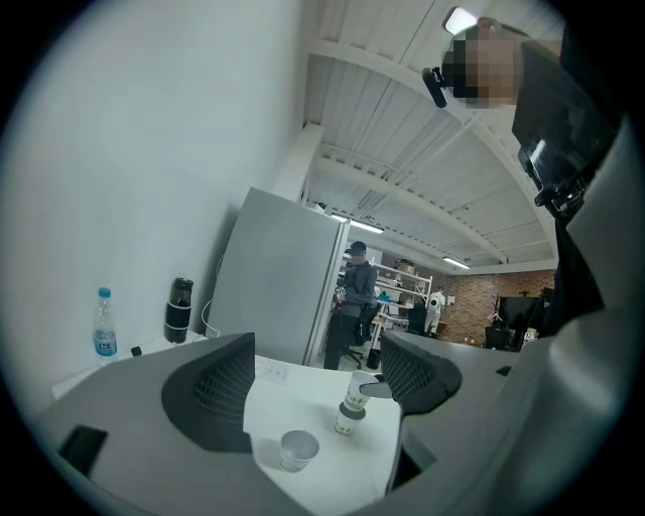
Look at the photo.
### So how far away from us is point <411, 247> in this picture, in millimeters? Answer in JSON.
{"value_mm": 3926}

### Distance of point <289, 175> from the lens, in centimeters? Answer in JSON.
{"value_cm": 139.9}

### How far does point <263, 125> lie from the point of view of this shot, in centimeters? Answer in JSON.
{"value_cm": 71.2}

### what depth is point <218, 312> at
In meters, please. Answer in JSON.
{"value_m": 0.586}

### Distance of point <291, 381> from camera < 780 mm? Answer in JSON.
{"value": true}

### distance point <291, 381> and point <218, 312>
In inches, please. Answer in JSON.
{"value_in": 17.0}

